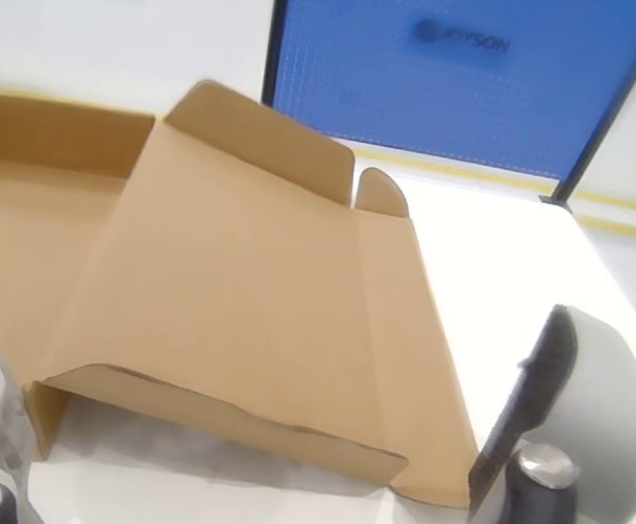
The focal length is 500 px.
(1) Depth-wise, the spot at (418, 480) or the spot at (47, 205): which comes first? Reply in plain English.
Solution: Going with the spot at (418, 480).
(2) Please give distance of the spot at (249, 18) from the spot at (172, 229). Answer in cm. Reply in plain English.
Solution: Estimated: 206.1 cm.
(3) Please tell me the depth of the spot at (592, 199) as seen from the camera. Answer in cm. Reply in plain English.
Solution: Roughly 274.6 cm.
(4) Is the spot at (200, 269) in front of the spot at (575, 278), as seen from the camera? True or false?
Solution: True
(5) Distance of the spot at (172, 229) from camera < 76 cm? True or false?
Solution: True
